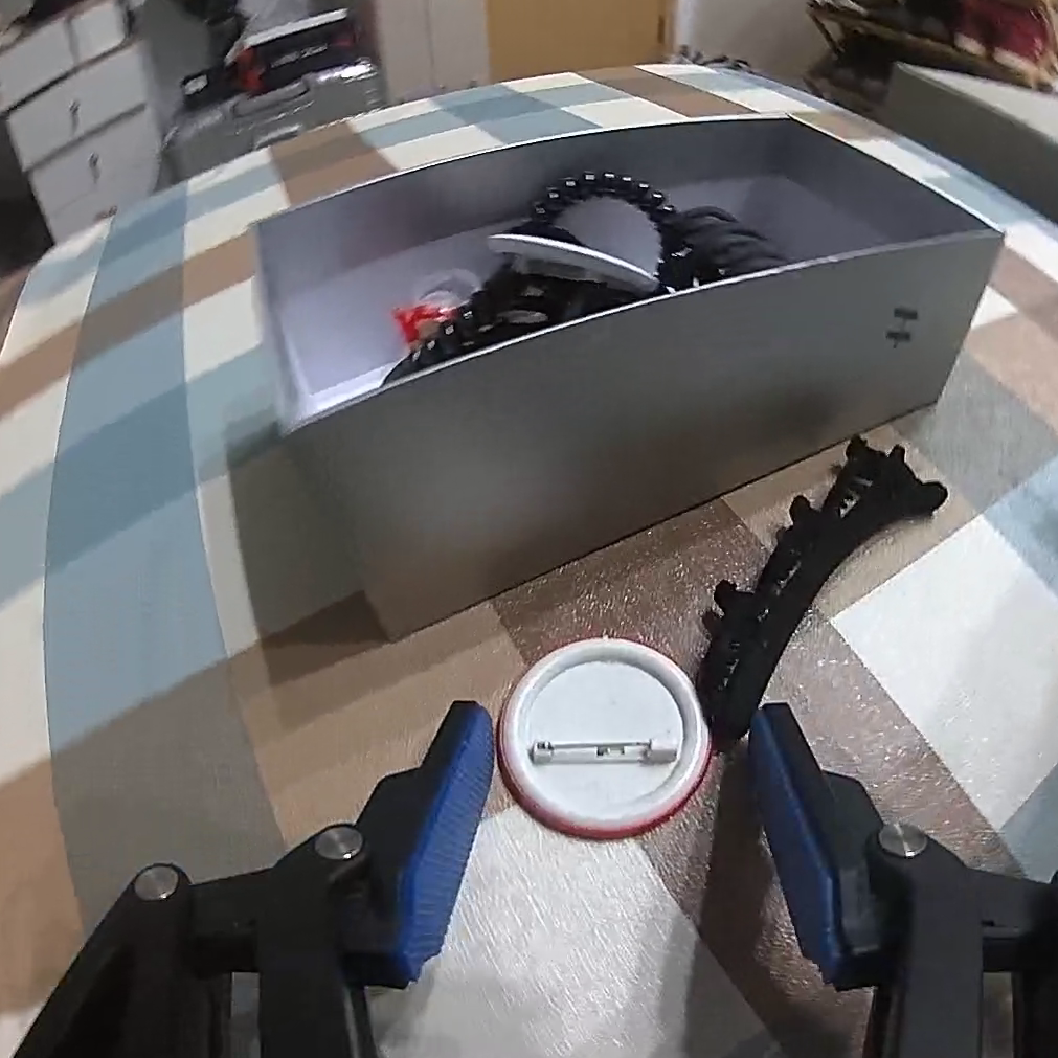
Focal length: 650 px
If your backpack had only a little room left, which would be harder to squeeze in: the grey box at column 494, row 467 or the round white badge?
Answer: the grey box
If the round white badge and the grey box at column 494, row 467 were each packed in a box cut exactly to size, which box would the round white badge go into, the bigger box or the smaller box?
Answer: the smaller box
